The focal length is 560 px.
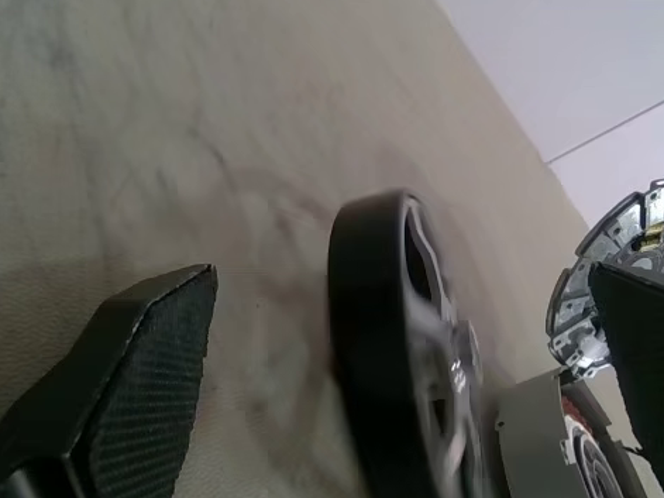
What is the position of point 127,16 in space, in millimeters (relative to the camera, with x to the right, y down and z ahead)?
(-50, -58, 137)

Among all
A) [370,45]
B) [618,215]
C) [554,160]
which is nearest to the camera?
[618,215]

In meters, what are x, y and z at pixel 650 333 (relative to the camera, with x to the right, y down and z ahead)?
(0.047, 0.013, 0.080)

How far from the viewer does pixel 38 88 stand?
105 millimetres

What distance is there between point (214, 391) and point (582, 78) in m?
0.760

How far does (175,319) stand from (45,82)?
56mm

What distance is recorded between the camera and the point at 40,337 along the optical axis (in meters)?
0.085

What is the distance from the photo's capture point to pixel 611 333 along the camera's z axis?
0.311ft

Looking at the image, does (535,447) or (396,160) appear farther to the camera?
(396,160)

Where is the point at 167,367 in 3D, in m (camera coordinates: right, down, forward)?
(-0.024, 0.017, 0.084)

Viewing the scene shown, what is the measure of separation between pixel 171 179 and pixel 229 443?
5.8cm

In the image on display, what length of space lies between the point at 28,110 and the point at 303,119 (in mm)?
108

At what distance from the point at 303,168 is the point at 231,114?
0.102 ft

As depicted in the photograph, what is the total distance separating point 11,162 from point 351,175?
0.425 feet

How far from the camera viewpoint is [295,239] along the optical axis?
15.5 cm

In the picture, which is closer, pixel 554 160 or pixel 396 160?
pixel 396 160

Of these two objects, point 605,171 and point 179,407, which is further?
point 605,171

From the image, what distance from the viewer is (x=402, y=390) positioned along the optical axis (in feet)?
0.393

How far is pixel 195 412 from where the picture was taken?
0.100 m

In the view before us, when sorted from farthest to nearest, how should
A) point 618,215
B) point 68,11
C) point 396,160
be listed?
point 396,160 > point 618,215 > point 68,11

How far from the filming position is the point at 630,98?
743mm

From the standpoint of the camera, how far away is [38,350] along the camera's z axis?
8.3 cm

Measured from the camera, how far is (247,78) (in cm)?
17.5
